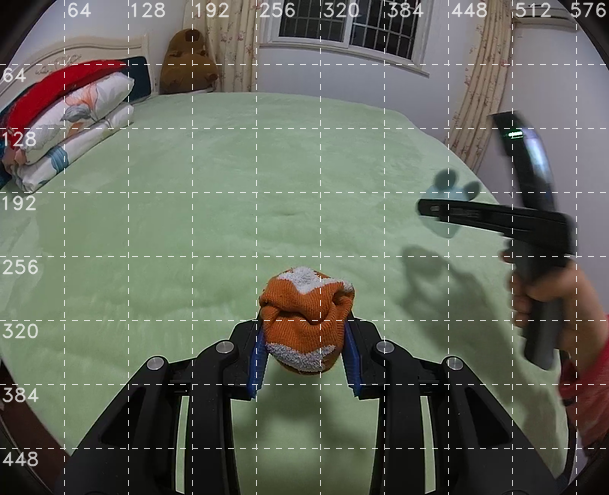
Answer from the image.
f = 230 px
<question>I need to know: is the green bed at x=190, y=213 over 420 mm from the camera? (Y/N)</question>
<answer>N</answer>
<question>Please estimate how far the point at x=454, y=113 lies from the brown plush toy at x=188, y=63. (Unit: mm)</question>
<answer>2404 mm</answer>
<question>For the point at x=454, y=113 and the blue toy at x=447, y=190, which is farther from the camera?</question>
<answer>the point at x=454, y=113</answer>
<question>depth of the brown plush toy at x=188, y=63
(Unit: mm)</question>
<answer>1343 mm</answer>
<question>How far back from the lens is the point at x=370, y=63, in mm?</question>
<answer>1524 mm</answer>
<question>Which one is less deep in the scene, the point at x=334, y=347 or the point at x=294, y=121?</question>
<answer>the point at x=334, y=347</answer>
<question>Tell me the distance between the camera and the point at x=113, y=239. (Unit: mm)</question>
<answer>266 mm</answer>
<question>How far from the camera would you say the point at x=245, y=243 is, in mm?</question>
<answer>288 mm</answer>
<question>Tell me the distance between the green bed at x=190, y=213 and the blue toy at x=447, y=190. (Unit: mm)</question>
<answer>345 mm</answer>
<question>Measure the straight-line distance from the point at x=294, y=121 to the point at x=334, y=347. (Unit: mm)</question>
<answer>809 mm</answer>
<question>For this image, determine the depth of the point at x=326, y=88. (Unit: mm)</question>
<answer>1750 mm</answer>
